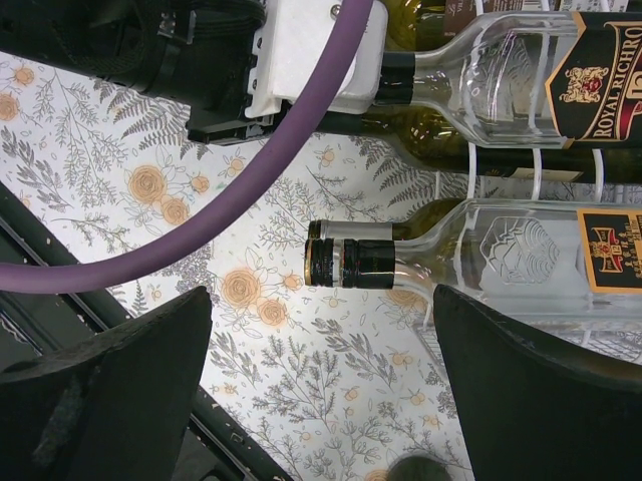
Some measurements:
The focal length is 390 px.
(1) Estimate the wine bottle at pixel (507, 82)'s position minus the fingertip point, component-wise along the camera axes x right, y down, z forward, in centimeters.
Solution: [9.2, -10.0, 4.4]
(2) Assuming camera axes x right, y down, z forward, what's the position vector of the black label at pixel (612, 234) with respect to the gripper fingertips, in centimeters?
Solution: [14.9, -2.4, 4.9]
